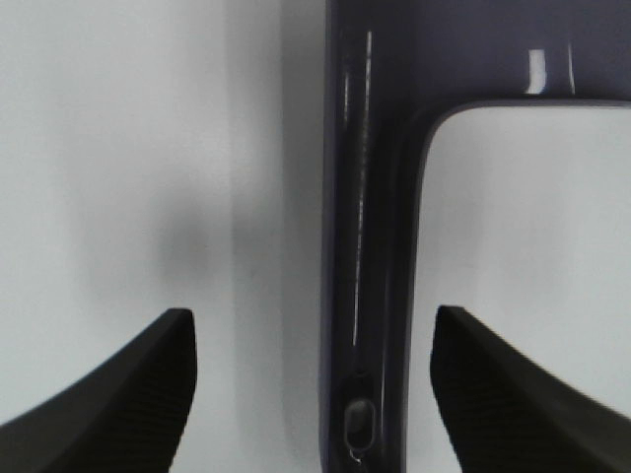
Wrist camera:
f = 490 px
**Tell me which of the spot at pixel (266,303) and the spot at pixel (61,438) sits nearer to the lens.**
The spot at pixel (61,438) is closer to the camera.

**distance camera the spot at pixel (233,97)**
Close to 0.165 metres.

**Need depth of the spot at pixel (27,229) from the camera.**
The camera is 0.166 metres from the spot at pixel (27,229).

